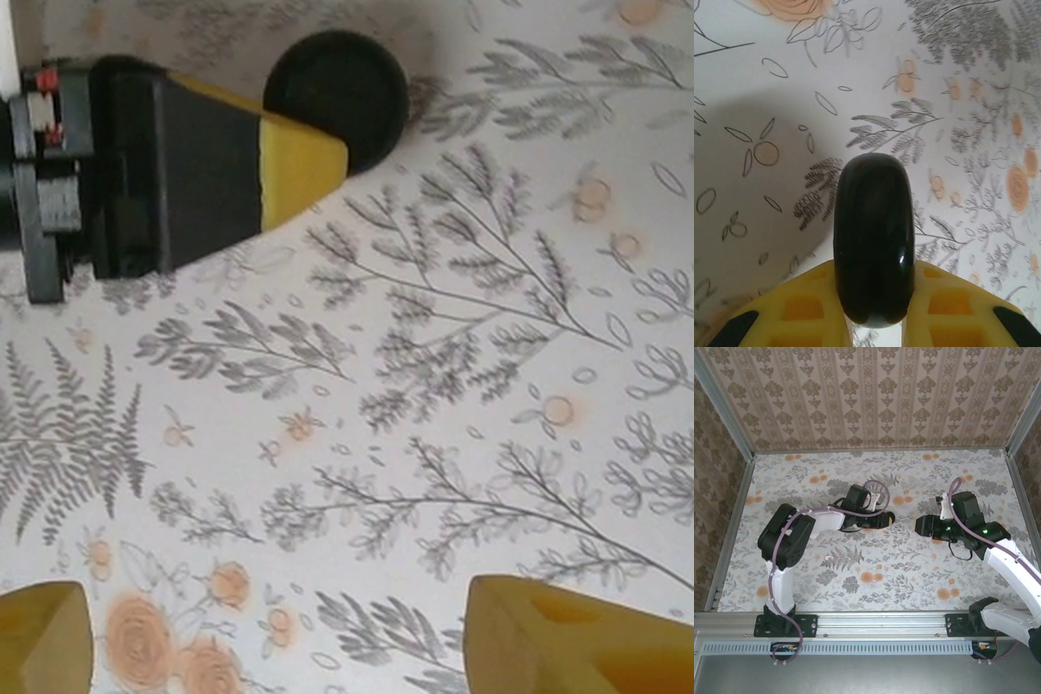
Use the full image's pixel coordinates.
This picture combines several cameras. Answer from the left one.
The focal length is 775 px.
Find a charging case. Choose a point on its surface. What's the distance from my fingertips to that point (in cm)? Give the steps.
Where the fingertips would meet: pixel (278, 613), depth ~ 9.3 cm
Charging case: pixel (337, 97), depth ~ 25.5 cm
Forward = object depth - fingertip depth = 25.5 - 9.3 = 16.2 cm
Right of the fingertips ~ 2.1 cm
Down from the fingertips ~ -10.9 cm
Straight-line distance = sqrt(forward**2 + right**2 + down**2) = sqrt(16.2**2 + 2.1**2 + (-10.9)**2) = 19.6 cm
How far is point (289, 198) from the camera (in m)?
0.24
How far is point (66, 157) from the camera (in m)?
0.21
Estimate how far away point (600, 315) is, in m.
0.24
